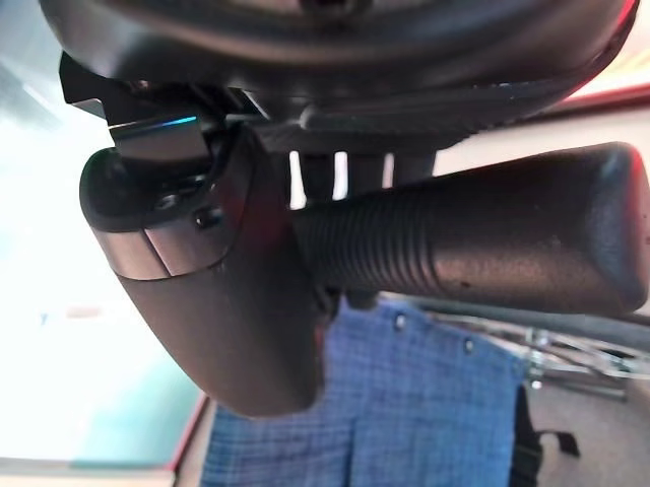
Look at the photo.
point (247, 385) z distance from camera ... 8 cm
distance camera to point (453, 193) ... 7 cm
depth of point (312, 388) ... 10 cm
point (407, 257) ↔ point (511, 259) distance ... 2 cm
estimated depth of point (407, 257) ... 8 cm
